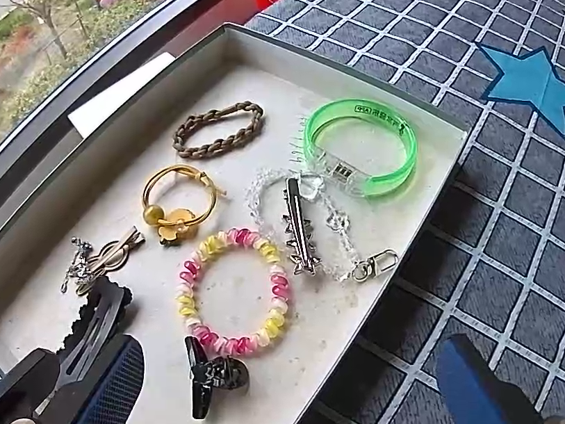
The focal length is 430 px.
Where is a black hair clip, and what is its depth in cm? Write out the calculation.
Pixel: (224, 372)
Endpoints: (190, 378), (248, 372)
Span in the image = √((248 − 190)² + (378 − 372)²) = 58 px
True span ≈ 2.9 cm
Depth = focal length × true span / span in the image = 430 × 2.9 / 58 = 21.5 cm
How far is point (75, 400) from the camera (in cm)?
8.1
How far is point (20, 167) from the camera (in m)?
0.81
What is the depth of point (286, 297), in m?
0.23
